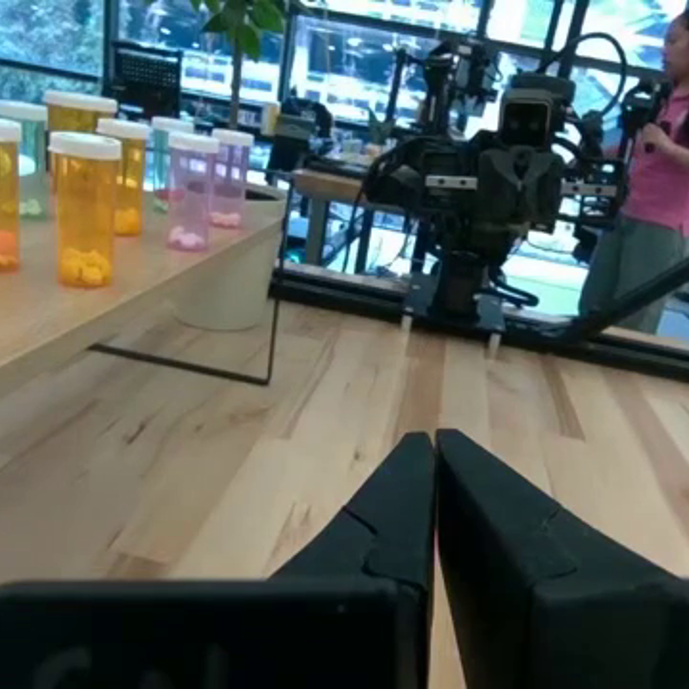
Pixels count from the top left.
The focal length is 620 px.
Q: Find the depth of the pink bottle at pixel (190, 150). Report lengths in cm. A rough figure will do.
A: Looks like 33 centimeters.
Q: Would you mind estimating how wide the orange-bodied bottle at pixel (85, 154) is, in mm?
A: I'd estimate 22 millimeters.
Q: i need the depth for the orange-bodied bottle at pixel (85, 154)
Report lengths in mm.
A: Its depth is about 245 millimeters.
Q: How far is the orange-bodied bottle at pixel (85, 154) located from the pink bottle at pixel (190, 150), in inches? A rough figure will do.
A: Around 4 inches.
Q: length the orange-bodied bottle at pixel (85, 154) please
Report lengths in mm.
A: I'd say 63 millimeters.
